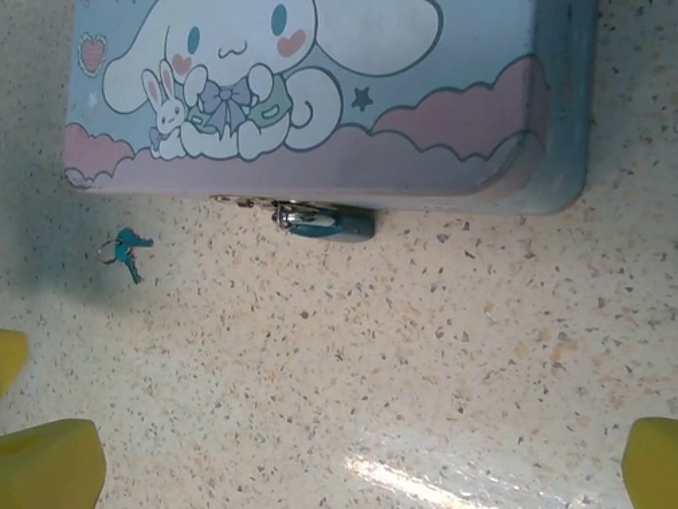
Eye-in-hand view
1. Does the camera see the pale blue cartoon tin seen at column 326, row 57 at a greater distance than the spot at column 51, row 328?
no
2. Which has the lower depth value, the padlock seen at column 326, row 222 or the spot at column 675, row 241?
the spot at column 675, row 241
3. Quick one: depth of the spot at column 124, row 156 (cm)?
17.8 cm
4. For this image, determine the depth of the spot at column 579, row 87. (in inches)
5.6 in
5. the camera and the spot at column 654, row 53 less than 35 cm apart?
yes
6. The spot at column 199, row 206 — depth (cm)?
26.9 cm
